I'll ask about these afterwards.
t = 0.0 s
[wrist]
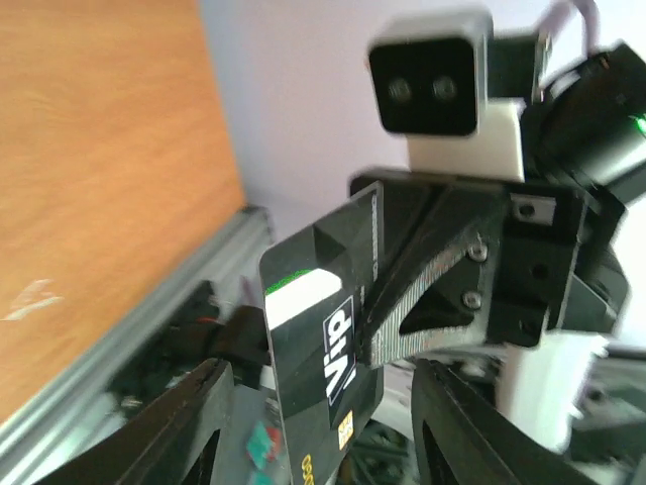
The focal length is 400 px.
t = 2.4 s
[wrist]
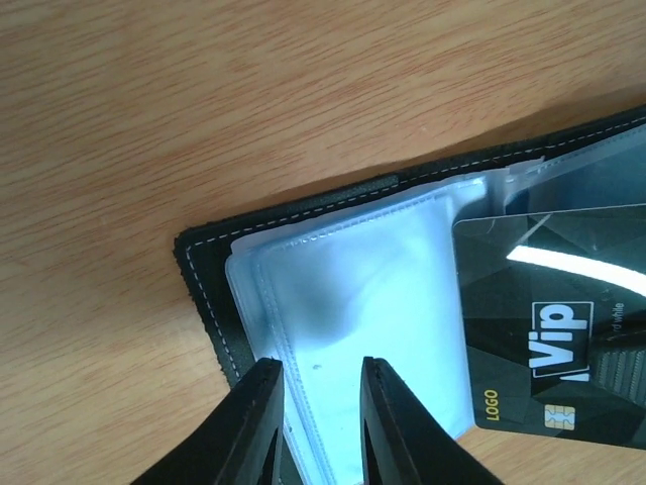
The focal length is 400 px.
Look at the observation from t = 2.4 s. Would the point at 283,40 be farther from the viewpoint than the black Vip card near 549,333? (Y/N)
N

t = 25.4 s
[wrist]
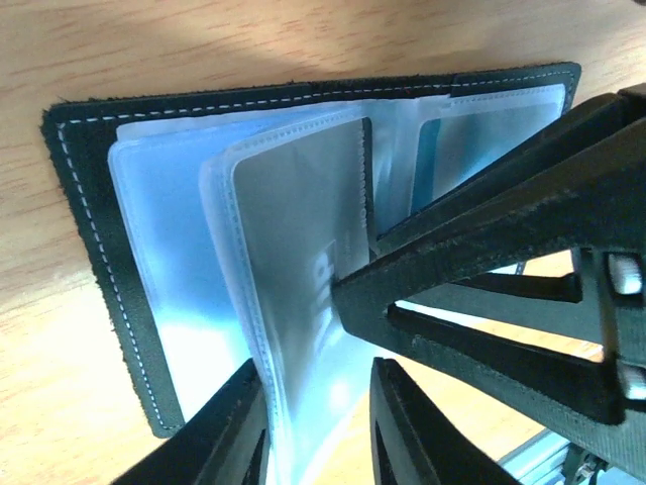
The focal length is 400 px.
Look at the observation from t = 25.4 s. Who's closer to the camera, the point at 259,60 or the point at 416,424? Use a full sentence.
Looking at the point at 259,60 and the point at 416,424, what sits nearer the lens is the point at 416,424.

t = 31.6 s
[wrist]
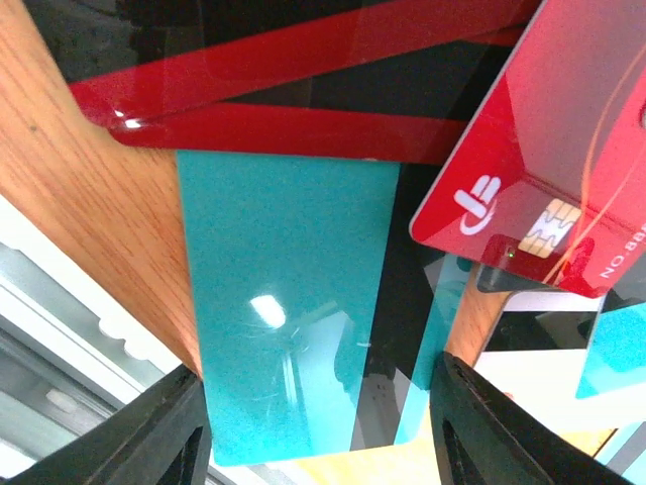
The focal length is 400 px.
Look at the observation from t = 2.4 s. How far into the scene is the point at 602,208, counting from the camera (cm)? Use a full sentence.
The camera depth at the point at 602,208 is 9.4 centimeters.

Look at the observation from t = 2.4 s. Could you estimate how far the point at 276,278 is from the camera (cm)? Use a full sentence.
The range from the camera to the point at 276,278 is 10.0 centimeters.

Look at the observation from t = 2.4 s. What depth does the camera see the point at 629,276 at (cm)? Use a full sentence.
From the lens, the point at 629,276 is about 9.8 centimeters away.

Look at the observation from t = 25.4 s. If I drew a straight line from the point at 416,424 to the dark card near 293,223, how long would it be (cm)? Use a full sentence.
Taking depth into account, the point at 416,424 and the dark card near 293,223 are 5.0 centimeters apart.

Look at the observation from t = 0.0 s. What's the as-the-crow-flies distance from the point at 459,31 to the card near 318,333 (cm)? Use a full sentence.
Taking depth into account, the point at 459,31 and the card near 318,333 are 11.0 centimeters apart.

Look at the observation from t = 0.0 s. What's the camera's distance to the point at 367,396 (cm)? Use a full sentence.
Measured from the camera, the point at 367,396 is 13.3 centimeters away.

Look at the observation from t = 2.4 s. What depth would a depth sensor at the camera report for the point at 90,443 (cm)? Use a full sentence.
Judging by eye, the point at 90,443 is 11.0 centimeters from the camera.

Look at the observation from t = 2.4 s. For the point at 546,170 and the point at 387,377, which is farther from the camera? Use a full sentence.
In terms of distance to the camera, between the point at 546,170 and the point at 387,377 the larger belongs to the point at 546,170.

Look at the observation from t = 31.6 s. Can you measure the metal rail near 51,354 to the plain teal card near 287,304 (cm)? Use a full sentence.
Taking depth into account, the metal rail near 51,354 and the plain teal card near 287,304 are 6.3 centimeters apart.

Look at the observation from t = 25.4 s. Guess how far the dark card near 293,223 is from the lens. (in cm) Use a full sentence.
The distance between the lens and the dark card near 293,223 is 9.3 centimeters.

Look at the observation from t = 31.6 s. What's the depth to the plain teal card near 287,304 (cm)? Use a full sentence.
Measured from the camera, the plain teal card near 287,304 is 7.3 centimeters away.

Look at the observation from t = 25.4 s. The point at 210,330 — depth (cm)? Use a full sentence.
From where the picture was taken, the point at 210,330 is about 11.2 centimeters away.

